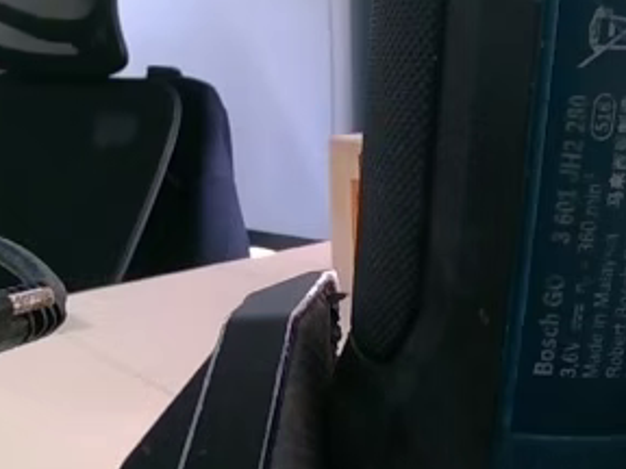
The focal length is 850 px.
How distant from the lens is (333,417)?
0.08 metres

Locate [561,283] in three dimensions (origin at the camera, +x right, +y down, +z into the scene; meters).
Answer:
(0.020, 0.004, 0.067)

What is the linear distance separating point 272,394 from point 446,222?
20 mm

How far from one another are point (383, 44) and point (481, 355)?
2.7cm

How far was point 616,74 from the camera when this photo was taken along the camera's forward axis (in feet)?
0.21

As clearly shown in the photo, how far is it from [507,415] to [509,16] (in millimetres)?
32

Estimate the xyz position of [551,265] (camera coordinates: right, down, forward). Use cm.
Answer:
(1.9, 0.2, 6.7)

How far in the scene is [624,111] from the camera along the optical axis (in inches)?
2.52

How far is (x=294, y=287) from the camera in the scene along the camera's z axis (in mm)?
91

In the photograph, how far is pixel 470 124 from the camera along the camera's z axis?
0.07 m

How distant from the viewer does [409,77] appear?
0.07m

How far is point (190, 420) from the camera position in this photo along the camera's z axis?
2.67 inches

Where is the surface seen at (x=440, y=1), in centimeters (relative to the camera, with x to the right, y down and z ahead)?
(1.0, -1.8, 6.7)

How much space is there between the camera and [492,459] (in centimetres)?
7.1

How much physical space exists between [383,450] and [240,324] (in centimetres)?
1.7

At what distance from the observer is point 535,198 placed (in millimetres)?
66
